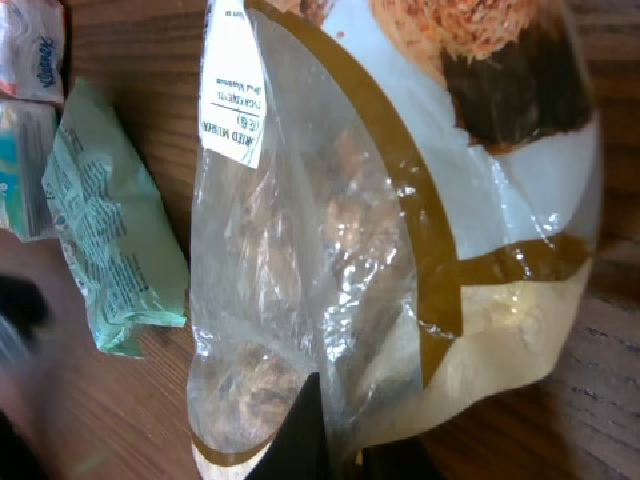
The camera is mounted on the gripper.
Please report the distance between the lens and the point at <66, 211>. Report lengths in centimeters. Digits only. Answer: 21.1
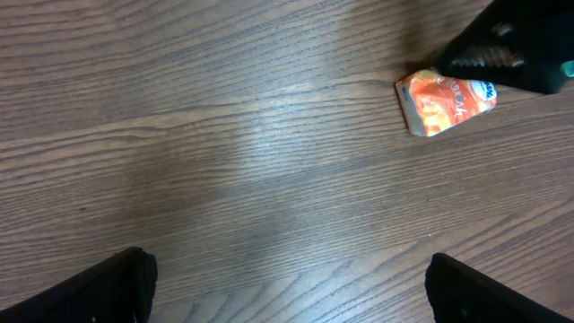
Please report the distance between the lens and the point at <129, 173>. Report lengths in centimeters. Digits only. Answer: 23.3
